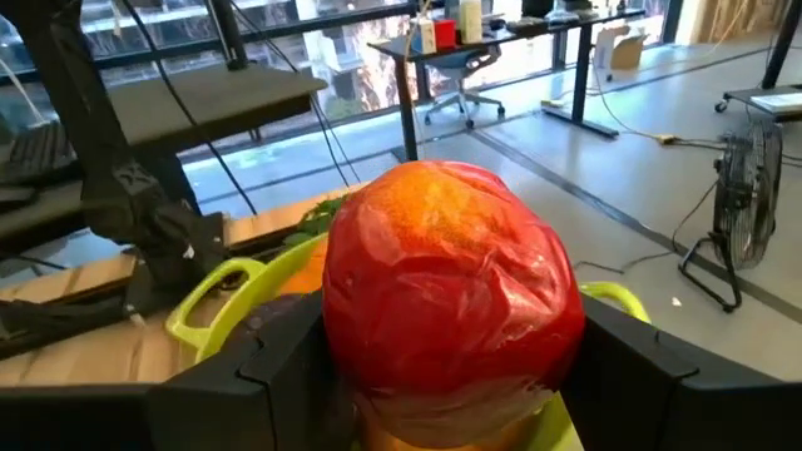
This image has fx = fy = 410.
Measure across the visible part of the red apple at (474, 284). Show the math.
True size: about 5.2 cm
Opposite edges: (333, 359), (559, 240)
Size in the image = sqrt((559 - 333)^2 + (359 - 240)^2) = 255 px
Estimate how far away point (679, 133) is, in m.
2.749
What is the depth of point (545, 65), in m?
4.262
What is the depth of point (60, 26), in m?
0.390
